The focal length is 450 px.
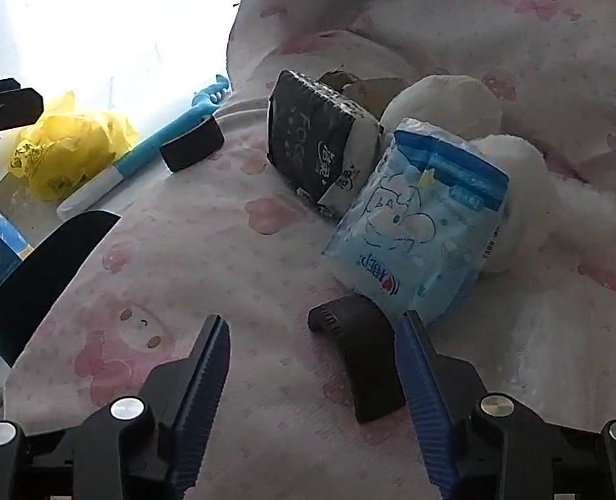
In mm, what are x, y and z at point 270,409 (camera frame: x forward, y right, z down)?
(154, -13, 58)

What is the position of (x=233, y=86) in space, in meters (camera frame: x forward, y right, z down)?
(0.482, -0.085, -0.186)

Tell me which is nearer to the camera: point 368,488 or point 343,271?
point 368,488

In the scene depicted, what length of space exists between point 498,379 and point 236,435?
3.79 inches

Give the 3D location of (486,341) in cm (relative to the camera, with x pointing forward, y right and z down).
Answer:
(16.8, 7.1, 3.8)

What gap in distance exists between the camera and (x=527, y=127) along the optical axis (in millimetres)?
256

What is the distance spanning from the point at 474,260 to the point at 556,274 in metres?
0.075

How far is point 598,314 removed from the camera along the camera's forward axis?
0.169 meters

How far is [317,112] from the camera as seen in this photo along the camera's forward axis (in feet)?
0.661

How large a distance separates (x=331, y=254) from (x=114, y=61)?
1422 millimetres

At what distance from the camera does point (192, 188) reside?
0.849 feet

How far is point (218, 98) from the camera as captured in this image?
1.228m

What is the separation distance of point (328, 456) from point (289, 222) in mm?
119

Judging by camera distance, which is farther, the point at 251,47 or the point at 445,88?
the point at 251,47

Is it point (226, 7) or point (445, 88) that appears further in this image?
point (226, 7)

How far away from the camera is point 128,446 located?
7.2 centimetres

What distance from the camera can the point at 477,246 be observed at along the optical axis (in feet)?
0.475

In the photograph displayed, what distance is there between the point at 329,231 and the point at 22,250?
78.4 centimetres

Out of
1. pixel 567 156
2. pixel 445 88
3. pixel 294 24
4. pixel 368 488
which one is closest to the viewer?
pixel 368 488

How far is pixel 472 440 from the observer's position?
0.246 feet

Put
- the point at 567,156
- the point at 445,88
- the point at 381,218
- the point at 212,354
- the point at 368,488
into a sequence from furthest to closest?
the point at 567,156 > the point at 445,88 > the point at 381,218 > the point at 368,488 > the point at 212,354

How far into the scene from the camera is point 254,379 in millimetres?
163

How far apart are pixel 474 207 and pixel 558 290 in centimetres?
7.9
